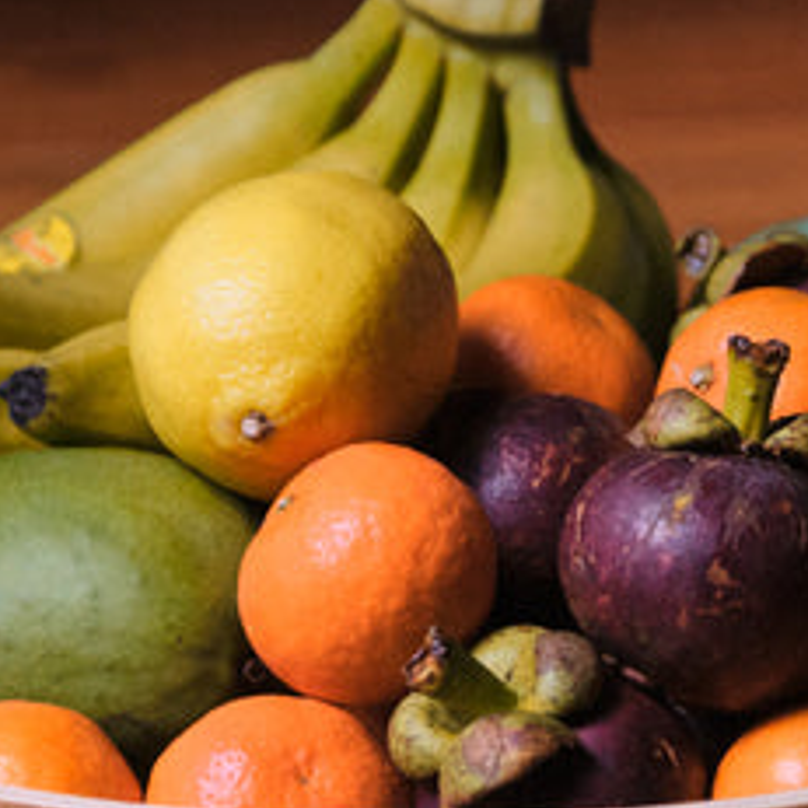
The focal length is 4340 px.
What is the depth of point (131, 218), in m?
1.130
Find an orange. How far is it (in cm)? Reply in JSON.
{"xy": [281, 785], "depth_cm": 88.2}
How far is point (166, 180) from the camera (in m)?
1.133
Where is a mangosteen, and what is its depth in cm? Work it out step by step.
Pixel: (722, 547)
Edges: (711, 708), (732, 337)
Size in pixels = √((732 − 711)² + (708 − 337)²) = 372 px
True size ≈ 7.6 cm
Distance = focal length × true size ÷ size in pixels = 4340 × 7.6 ÷ 372 = 88.7 cm
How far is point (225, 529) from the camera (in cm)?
95.3
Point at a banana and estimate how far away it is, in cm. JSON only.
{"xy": [201, 152], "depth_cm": 113.6}
